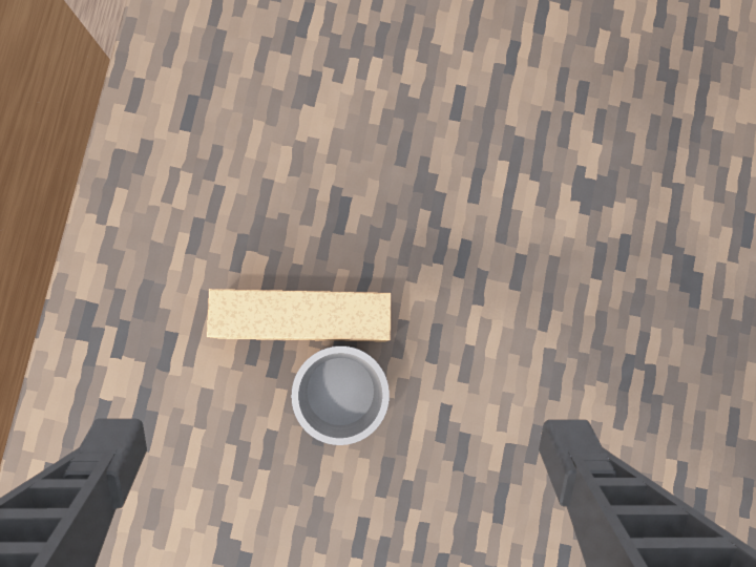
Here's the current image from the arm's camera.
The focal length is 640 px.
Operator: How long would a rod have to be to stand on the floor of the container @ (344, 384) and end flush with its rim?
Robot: Roughly 4.3 centimetres.
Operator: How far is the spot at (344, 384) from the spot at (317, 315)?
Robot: Roughly 6.1 centimetres.
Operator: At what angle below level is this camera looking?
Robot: Roughly 83 deg.
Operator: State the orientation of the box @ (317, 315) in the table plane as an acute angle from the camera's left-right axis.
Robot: Roughly 1 deg.
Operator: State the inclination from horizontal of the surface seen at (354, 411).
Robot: Roughly 0 deg.
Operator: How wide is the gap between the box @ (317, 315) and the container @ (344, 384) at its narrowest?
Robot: Roughly 0.5 centimetres.
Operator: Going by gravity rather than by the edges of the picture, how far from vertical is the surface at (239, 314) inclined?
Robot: Roughly 90 deg.
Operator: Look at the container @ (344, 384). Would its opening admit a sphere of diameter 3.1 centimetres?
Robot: Yes.
